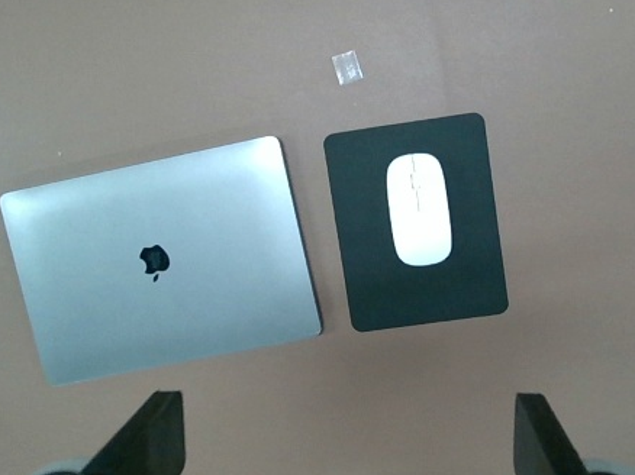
Please report the up or down distance, in the wrist camera image, between the gripper's pointing line and the small pale tape scrap at pixel <347, 67>. A rough figure will do. Up 6 in
I need the approach-axis distance from the fingertips to the small pale tape scrap at pixel <347, 67>. A rough figure will do. About 16 in
Lateral shift needed to align the end effector with the small pale tape scrap at pixel <347, 67>? A rough figure will do. Left 1 in
